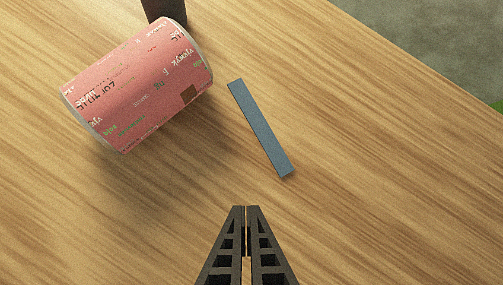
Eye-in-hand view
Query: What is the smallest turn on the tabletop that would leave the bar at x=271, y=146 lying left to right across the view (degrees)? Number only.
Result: 60
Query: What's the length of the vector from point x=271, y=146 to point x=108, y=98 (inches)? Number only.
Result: 6.1
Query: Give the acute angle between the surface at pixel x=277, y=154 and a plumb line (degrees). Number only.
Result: 90
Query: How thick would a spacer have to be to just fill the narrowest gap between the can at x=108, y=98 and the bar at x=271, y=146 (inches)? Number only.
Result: 0.9
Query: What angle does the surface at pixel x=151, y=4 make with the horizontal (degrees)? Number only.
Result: 90
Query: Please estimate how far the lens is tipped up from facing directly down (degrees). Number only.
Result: 13
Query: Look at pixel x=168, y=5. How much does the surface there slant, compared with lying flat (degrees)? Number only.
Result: 90
